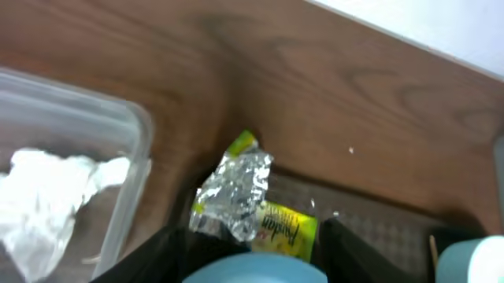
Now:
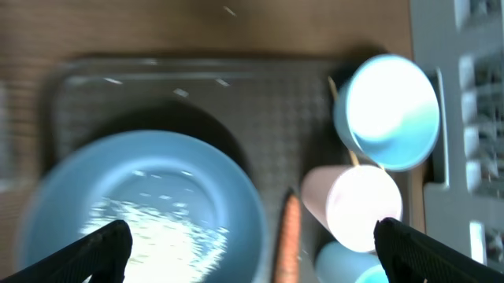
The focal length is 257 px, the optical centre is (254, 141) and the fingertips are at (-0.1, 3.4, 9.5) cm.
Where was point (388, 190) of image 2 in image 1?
out of view
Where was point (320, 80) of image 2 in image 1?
[420, 234]
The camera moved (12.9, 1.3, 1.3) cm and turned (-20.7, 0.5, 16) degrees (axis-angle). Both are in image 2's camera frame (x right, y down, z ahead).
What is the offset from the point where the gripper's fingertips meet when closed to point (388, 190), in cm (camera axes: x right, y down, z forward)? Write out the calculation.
Match in image 1: out of view, so can't triangulate
Estimated depth ~ 23.7 cm
Right of the camera = (x - centre x) * depth / focal length = (388 - 254) * 23.7 / 257 = 12.4 cm
Down from the camera = (y - centre y) * depth / focal length = (190 - 141) * 23.7 / 257 = 4.5 cm
Offset = (right, down, depth) - fingertips = (12.4, 4.5, 23.7) - (-0.1, 3.4, 9.5) = (12.5, 1.1, 14.2) cm
Would the fingertips close on that exact spot? no
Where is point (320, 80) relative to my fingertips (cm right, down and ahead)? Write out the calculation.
Match in image 1: (420, 234)
Lens distortion: small
Corrected for the turn = (420, 234) rotated by (20.7, -0.5, -16) degrees = (418, 92)
Disparity in x = 418 - 320 = 98 px
Pixels from centre = 418 - 254 = 164 px
Depth = (focal length * move right - pixels from centre * move ahead) / disparity = (257 * 12.9 - 164 * 1.3) / 98 = (3315.3 - 213.2) / 98 = 3102.1 / 98 = 31.7 cm
Right of the camera = (x - centre x) * depth / focal length = (320 - 254) * 31.7 / 257 = 8.1 cm
Down from the camera = (y - centre y) * depth / focal length = (80 - 141) * 31.7 / 257 = -7.5 cm
Offset = (right, down, depth) - fingertips = (8.1, -7.5, 31.7) - (-0.1, 3.4, 9.5) = (8.2, -10.9, 22.2) cm
Would the fingertips close on that exact spot? no
